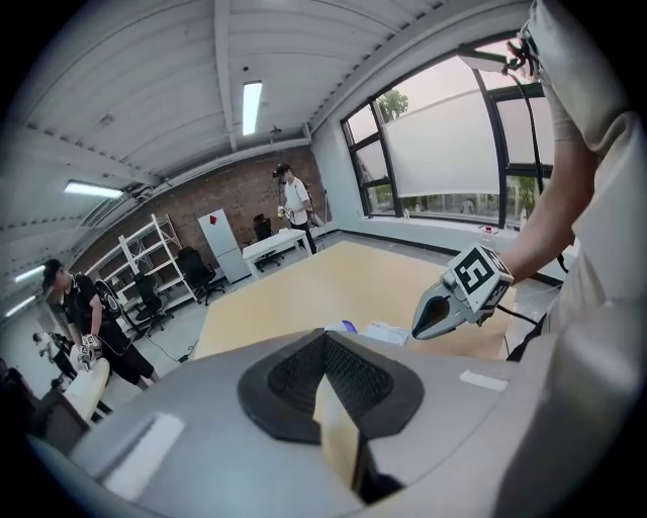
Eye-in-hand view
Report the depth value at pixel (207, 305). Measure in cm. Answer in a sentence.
Pixel (207, 305) sits 264.9 cm from the camera.
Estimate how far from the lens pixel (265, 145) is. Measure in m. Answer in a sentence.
The depth of pixel (265, 145) is 3.010 m.
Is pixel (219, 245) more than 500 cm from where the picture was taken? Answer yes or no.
No
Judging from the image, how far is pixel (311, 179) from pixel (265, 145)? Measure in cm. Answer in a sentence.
The distance of pixel (311, 179) from pixel (265, 145) is about 159.1 cm.
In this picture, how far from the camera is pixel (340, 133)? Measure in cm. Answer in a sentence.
The camera sees pixel (340, 133) at a depth of 292.1 cm.
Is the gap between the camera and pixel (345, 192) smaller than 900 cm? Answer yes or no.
Yes
